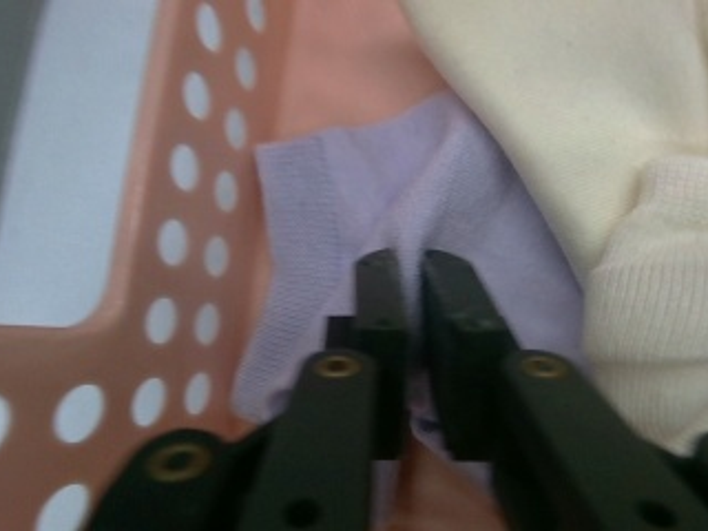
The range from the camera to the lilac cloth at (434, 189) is 0.09 meters.
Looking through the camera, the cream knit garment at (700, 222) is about 0.07 meters away.
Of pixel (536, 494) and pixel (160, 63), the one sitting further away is pixel (160, 63).
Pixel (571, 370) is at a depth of 0.07 meters.
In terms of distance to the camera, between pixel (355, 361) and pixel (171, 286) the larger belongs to pixel (171, 286).
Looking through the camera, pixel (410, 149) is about 0.10 meters away.
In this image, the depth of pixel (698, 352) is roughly 0.07 meters.
